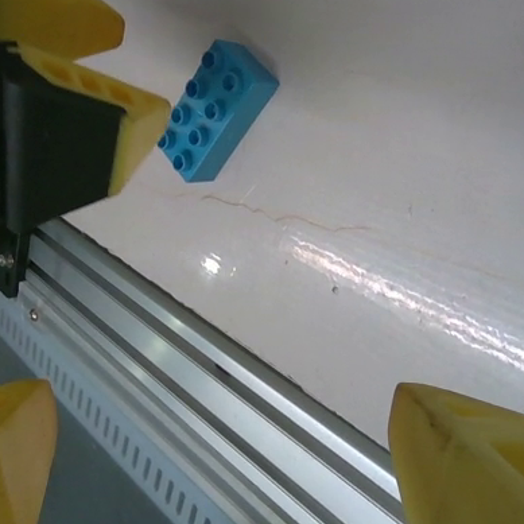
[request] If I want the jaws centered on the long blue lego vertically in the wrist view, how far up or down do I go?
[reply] That's 17 mm up, gripper frame.
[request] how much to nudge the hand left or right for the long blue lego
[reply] 4 mm right.
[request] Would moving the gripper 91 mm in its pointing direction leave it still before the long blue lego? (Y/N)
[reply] Y
